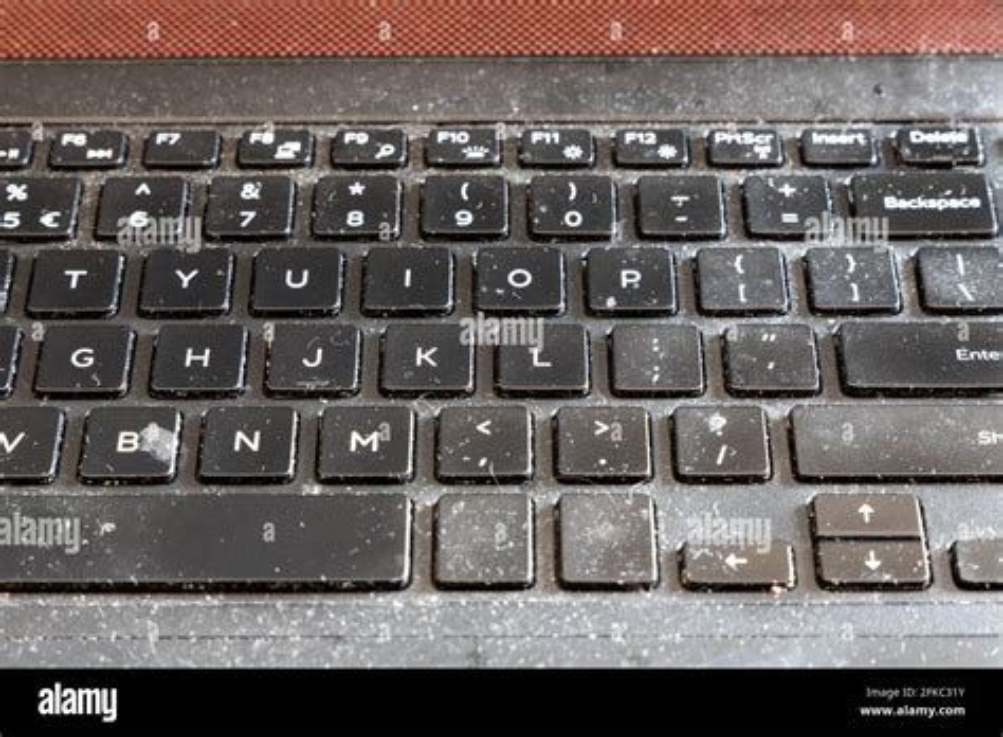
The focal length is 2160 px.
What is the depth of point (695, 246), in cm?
33.7
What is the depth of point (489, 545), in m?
0.31
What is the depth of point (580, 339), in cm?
32.7
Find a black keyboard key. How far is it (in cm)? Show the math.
Location: (737, 566)
Opposite edges: (680, 566), (792, 568)
Size in pixels = sqrt((792 - 680)**2 + (568 - 566)**2) = 112 px
Physical size ~ 1.6 cm
Distance from the camera = focal length * physical size / size in pixels = 2160 * 1.6 / 112 = 30.9 cm
